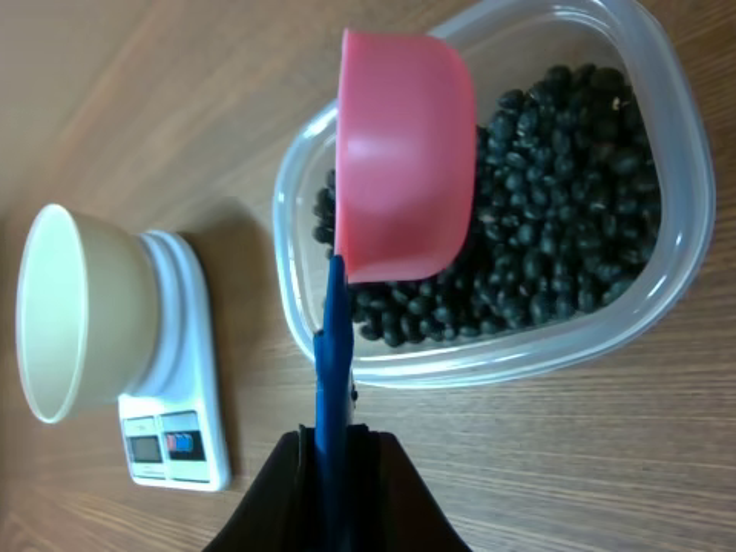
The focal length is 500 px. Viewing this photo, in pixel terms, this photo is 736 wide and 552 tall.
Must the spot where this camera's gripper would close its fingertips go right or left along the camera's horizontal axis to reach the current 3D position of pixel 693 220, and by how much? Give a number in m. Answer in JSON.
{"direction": "right", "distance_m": 0.085}

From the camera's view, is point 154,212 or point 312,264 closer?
point 312,264

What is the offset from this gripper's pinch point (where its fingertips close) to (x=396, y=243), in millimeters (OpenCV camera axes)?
(12, -43, 38)

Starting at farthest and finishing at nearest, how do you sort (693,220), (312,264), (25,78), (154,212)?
(25,78) → (154,212) → (312,264) → (693,220)

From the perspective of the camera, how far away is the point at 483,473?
0.781 ft

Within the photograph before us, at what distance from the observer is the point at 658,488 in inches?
7.50

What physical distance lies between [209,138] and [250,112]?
0.201ft

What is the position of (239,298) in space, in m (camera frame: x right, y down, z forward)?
(-0.098, 0.017, 0.376)

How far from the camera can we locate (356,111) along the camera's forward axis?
12.5 cm

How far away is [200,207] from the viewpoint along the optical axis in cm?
42.2

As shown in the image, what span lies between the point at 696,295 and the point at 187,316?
32.6cm

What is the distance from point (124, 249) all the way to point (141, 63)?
26.4cm

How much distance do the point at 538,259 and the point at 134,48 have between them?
528 mm

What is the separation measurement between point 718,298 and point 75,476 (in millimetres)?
693

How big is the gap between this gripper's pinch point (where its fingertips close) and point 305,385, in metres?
0.23

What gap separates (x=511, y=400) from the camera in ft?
0.75

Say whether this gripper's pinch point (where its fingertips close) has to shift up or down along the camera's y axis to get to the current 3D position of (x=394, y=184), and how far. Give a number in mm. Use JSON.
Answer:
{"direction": "up", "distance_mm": 58}

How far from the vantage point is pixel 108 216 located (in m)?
0.56

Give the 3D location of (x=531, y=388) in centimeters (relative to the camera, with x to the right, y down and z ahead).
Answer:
(7.2, 5.0, 22.4)

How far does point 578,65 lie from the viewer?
17.7 centimetres

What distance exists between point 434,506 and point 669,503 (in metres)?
0.17

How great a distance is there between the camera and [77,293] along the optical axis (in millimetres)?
445

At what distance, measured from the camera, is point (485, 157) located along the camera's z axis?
0.700ft

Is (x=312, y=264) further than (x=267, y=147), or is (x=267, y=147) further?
(x=267, y=147)

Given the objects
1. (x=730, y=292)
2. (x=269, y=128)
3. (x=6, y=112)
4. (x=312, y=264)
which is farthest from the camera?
(x=6, y=112)

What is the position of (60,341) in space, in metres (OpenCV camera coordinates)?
(-0.278, 0.059, 0.433)

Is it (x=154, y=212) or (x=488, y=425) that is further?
(x=154, y=212)
